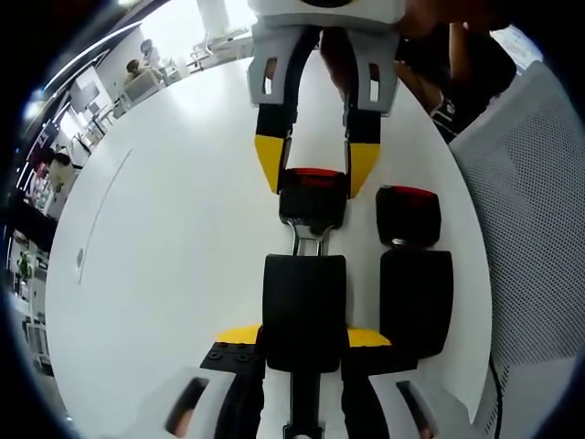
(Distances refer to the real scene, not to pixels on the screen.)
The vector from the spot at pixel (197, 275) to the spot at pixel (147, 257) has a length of 7.2cm.
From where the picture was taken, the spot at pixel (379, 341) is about 7.7cm away.
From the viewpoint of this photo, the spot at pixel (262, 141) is 11.6cm away.
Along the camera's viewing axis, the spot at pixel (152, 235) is 15.9cm out.
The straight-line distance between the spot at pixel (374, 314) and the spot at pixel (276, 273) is 7.6cm.
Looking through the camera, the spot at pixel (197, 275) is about 14.1cm away.
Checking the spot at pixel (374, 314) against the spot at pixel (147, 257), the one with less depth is the spot at pixel (374, 314).
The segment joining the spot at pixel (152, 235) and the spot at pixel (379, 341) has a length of 21.6cm.
